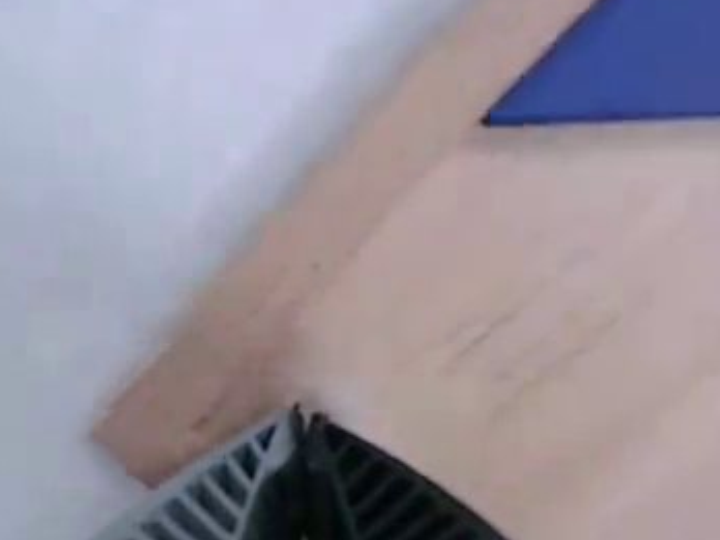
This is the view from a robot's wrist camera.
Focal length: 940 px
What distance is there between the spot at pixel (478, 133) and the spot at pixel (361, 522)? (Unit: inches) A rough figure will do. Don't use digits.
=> two inches
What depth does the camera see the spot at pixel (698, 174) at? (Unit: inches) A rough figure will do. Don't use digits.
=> five inches
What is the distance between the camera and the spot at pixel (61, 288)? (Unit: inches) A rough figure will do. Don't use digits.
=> four inches
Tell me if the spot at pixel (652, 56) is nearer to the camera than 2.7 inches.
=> no
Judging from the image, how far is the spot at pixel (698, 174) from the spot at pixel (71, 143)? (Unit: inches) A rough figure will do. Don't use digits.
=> three inches
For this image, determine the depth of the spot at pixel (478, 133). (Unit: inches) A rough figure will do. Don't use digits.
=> four inches
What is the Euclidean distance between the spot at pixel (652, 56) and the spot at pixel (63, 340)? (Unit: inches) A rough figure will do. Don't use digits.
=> three inches
